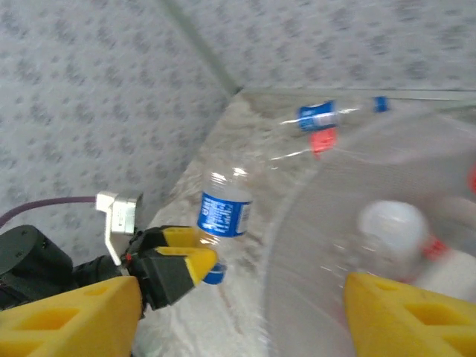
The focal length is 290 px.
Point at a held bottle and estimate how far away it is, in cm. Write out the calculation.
Position in the image: (225, 212)
Opposite edges: (198, 216), (246, 222)
Size in pixels = √((246 − 198)² + (222 − 216)²) = 48 px
Actual size ≈ 5.3 cm
Distance = focal length × actual size ÷ size in pixels = 290 × 5.3 ÷ 48 = 32.0 cm
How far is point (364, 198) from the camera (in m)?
0.269
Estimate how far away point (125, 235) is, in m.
0.312
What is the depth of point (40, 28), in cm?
59.2
